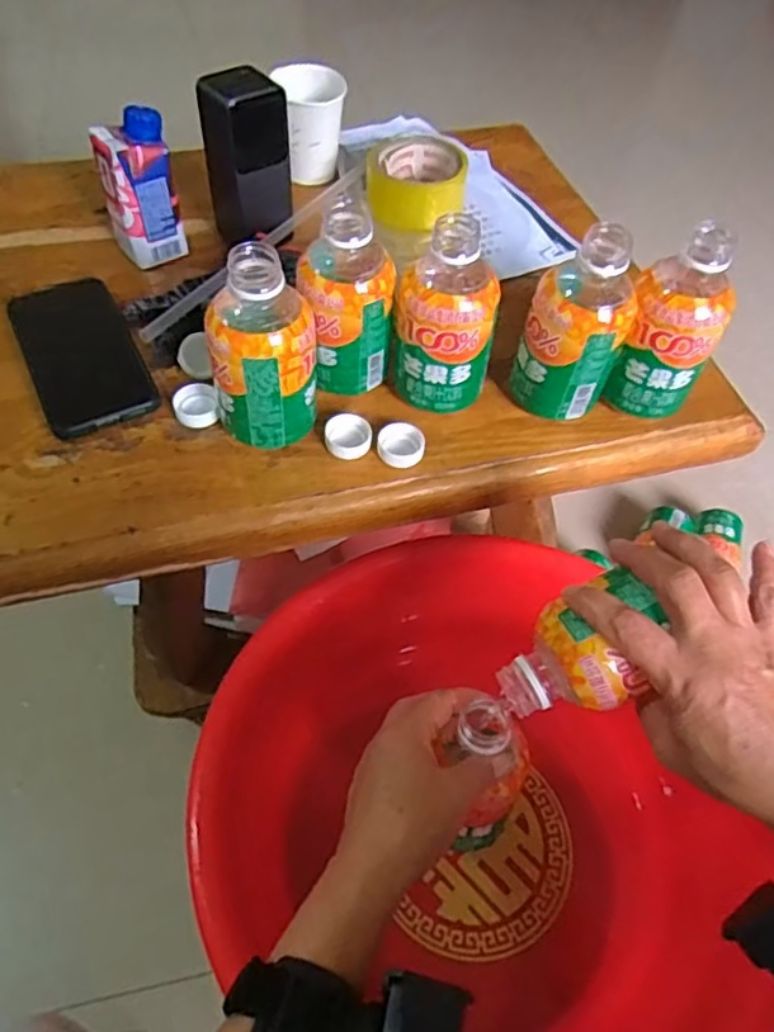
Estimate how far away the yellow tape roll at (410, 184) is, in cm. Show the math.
Opposite edges: (365, 184), (466, 184)
True size ≈ 9.4 cm
Size in pixels = 466 − 365 = 101 px
Focal length ≈ 710 px
Distance = focal length × true size ÷ size in pixels = 710 × 9.4 ÷ 101 = 66.1 cm
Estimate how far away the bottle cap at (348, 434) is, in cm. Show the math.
Opposite edges: (323, 437), (372, 437)
True size ≈ 3.4 cm
Size in pixels = 372 − 323 = 49 px
Distance = focal length × true size ÷ size in pixels = 710 × 3.4 ÷ 49 = 49.3 cm
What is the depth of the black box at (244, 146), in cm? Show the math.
Opposite edges: (237, 66), (262, 233)
True size ≈ 13.9 cm
Size in pixels = √((262 − 237)² + (233 − 66)²) = 169 px
Distance = focal length × true size ÷ size in pixels = 710 × 13.9 ÷ 169 = 58.4 cm
